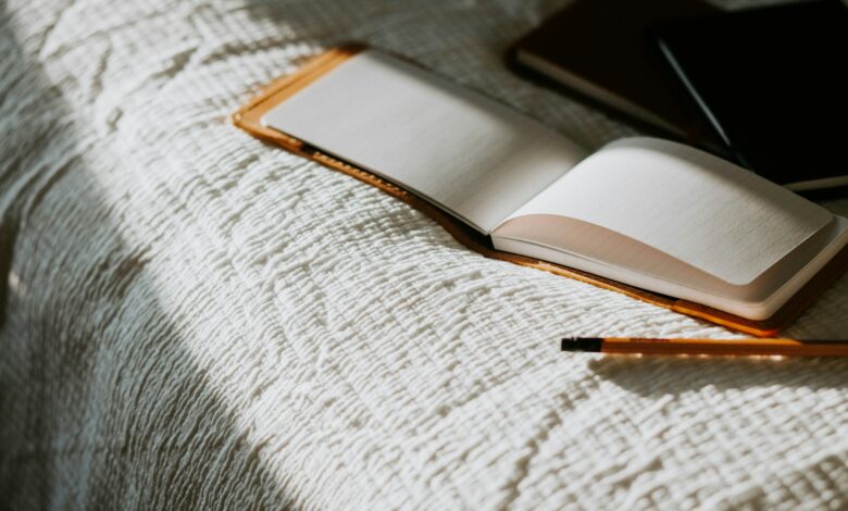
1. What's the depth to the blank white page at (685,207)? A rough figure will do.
~66 cm
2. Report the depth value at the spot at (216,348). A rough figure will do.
~65 cm
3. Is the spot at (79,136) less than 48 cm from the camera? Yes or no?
No
